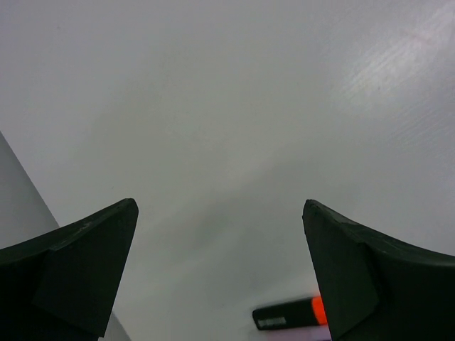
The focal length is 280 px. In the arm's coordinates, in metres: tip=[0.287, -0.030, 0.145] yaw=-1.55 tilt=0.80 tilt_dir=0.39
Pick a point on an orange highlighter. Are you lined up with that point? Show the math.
Orange highlighter: pixel (301, 312)
Spot straight below the gripper: (274, 169)
Offset right in the picture ≈ 0.033 m
Offset up in the picture ≈ -0.147 m
Picture right, in the arm's axes = (cos(yaw), sin(yaw)) = (cos(-1.55), sin(-1.55)) = (0.021, -1.000)
Picture up, in the arm's axes = (-sin(yaw), cos(yaw)) = (1.000, 0.021)
Move = offset right · picture right + offset up · picture up = 0.033 · (0.021, -1.000) + (-0.147) · (1.000, 0.021) = (-0.146, -0.036) m
New position = tip + move = (0.287, -0.030) + (-0.146, -0.036) = (0.141, -0.066) m
Distance to move = √((-0.146)² + (-0.036)²) = 0.150 m
Lined up (within 0.02 m)? 0.150 ≥ 0.02, so no
